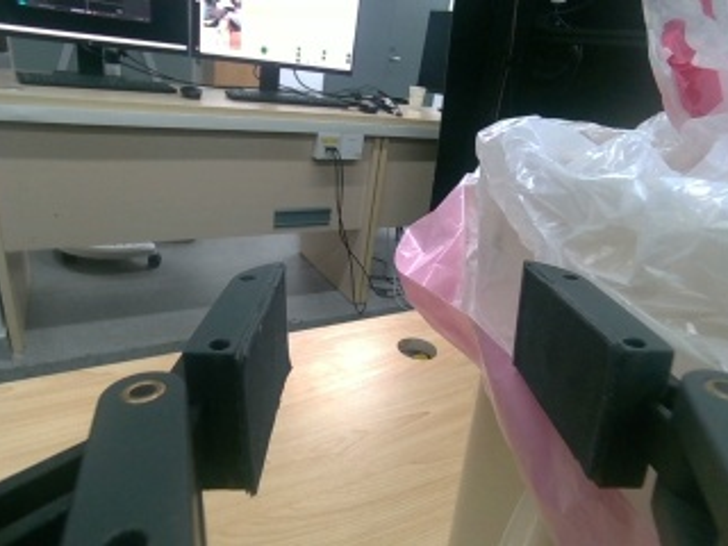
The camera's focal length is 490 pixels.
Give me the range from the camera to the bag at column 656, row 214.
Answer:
Approximately 0.118 meters.
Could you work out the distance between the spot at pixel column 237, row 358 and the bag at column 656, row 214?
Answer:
Approximately 0.103 meters.
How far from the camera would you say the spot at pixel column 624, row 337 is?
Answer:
Approximately 0.074 meters.
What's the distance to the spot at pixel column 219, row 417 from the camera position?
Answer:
Approximately 0.073 meters.
